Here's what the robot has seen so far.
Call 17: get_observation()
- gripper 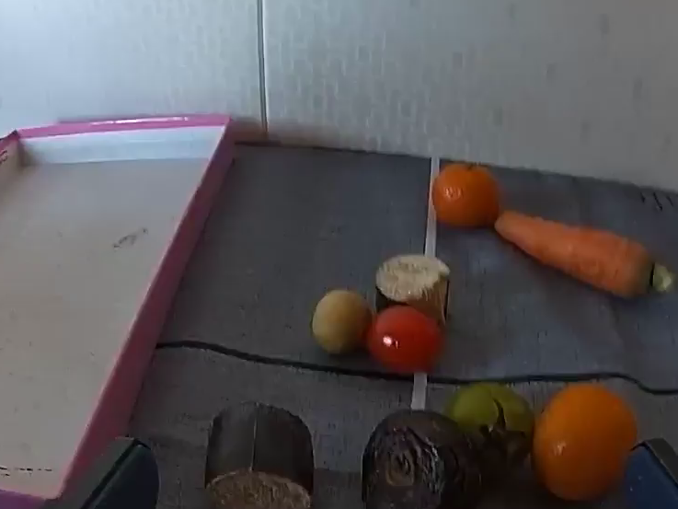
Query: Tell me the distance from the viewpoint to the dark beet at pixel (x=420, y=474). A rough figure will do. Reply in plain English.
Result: 0.16 m, roughly.
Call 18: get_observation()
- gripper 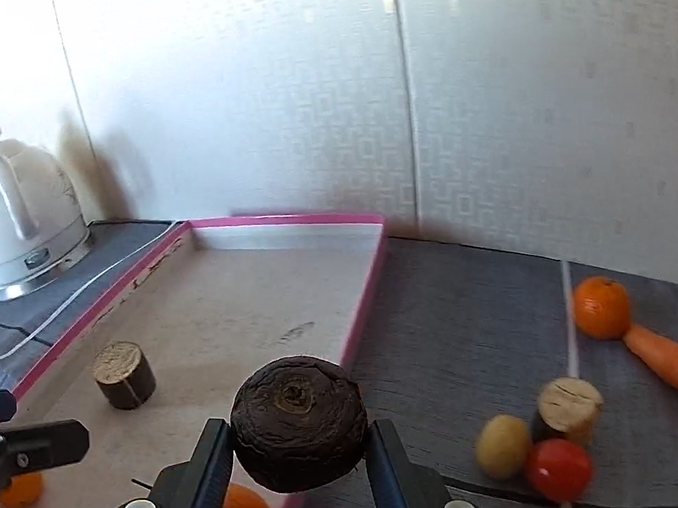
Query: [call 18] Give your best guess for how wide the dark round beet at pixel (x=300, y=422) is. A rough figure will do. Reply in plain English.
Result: It measures about 0.04 m.
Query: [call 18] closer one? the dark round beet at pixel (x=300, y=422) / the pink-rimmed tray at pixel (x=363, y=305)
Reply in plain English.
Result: I'd say the dark round beet.
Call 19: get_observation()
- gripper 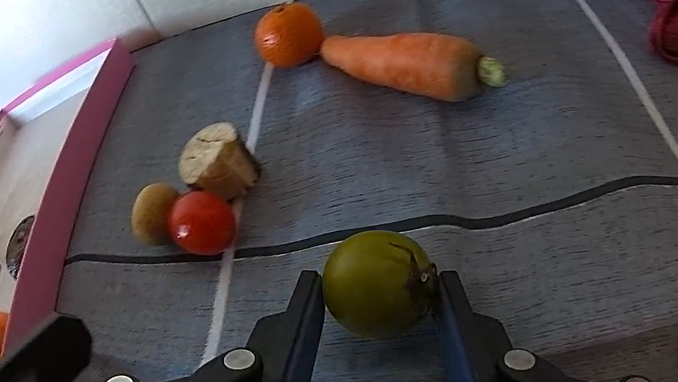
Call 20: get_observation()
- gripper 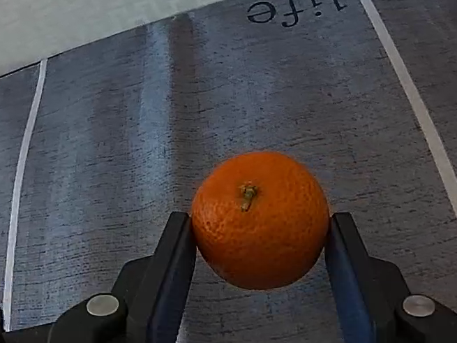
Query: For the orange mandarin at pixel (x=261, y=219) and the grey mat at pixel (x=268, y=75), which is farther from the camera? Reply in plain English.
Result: Looks like the grey mat.
